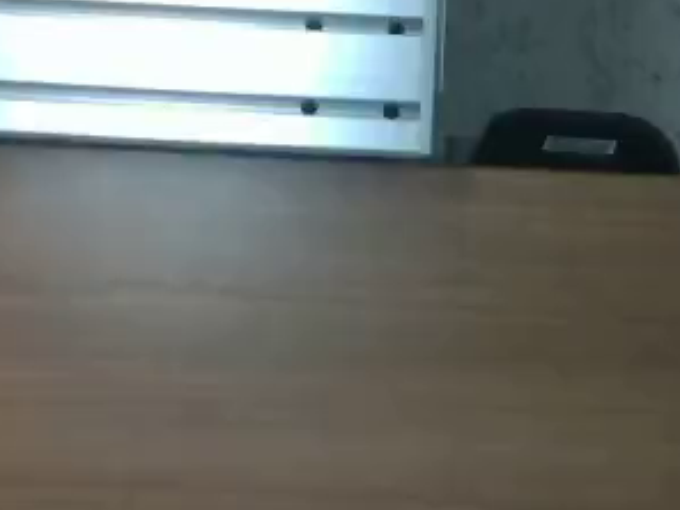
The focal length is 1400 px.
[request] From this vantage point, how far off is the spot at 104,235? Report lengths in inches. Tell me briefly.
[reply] From where the picture was taken, the spot at 104,235 is about 23 in away.
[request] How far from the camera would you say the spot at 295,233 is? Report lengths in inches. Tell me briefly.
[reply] In this image, the depth of the spot at 295,233 is roughly 22 in.
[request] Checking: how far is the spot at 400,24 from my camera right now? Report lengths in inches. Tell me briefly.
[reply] Looking through the camera, the spot at 400,24 is about 20 in away.
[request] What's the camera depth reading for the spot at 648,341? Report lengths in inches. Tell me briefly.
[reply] Seen from the camera, the spot at 648,341 lies at a depth of 22 in.
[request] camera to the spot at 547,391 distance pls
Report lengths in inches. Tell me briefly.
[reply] The distance between the lens and the spot at 547,391 is 22 in.
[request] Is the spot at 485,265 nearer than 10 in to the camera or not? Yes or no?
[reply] No.
